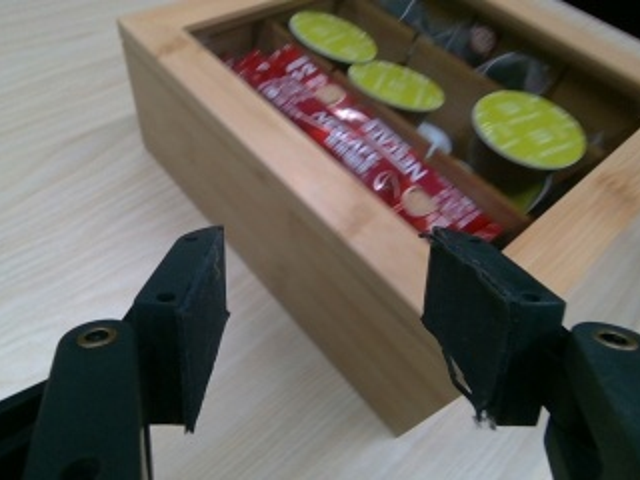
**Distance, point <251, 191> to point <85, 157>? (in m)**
0.146 m.

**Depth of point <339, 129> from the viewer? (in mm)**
197 mm.

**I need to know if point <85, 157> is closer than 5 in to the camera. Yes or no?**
No.

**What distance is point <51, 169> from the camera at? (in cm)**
25.8 cm.

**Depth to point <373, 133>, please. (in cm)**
21.0 cm.

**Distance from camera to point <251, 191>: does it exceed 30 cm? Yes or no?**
No.

